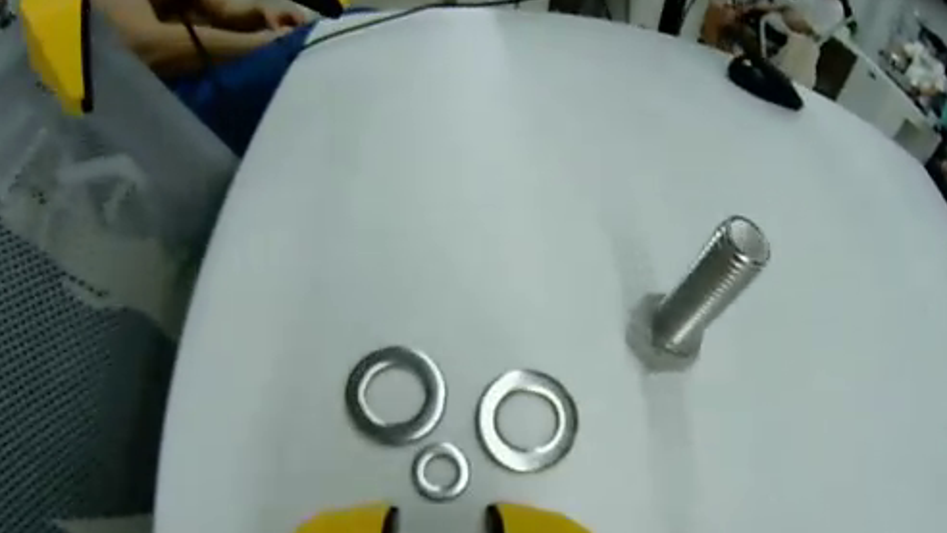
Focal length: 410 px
grip width for the small washer seen at (439,453): 18 mm
sensor-to-small washer seen at (439,453) distance: 132 mm
